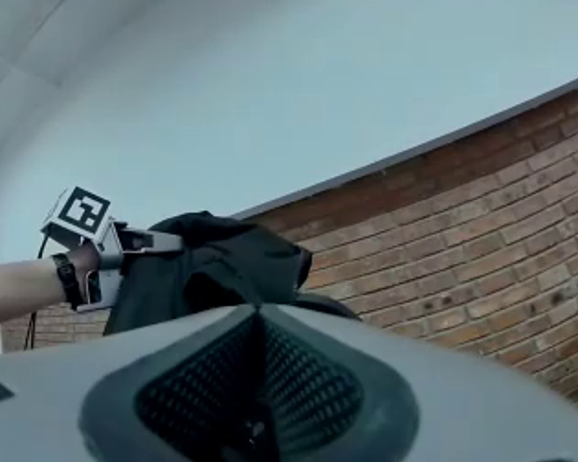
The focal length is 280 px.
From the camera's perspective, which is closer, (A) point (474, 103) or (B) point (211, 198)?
(A) point (474, 103)

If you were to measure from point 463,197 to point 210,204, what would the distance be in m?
0.87

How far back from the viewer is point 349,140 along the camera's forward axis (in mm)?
842

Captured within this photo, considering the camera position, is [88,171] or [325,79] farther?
[88,171]

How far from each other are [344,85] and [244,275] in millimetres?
789

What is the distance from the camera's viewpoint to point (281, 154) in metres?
0.92

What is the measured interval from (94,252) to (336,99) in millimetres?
840

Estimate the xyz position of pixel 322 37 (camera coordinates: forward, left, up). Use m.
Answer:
(0.893, -0.142, 0.731)

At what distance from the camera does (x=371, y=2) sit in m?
0.82

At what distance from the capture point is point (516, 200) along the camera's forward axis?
747 mm

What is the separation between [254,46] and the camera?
3.289 ft

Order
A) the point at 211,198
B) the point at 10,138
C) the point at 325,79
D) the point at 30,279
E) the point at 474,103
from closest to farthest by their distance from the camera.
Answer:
the point at 30,279 → the point at 474,103 → the point at 325,79 → the point at 211,198 → the point at 10,138

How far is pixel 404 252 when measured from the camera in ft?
2.86

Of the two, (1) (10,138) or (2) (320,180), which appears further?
(1) (10,138)

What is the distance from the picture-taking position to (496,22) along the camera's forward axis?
66.1 cm

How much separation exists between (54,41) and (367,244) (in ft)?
8.11

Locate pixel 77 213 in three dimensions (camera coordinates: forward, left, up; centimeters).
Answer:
(28.8, 25.6, 1.0)

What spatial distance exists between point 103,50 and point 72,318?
1.90 meters

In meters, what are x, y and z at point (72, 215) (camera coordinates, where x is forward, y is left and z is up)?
(0.283, 0.260, 0.007)

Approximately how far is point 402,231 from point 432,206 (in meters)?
0.12

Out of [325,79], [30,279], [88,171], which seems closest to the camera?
[30,279]

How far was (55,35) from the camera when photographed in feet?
4.21

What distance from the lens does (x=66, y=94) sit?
1627 millimetres
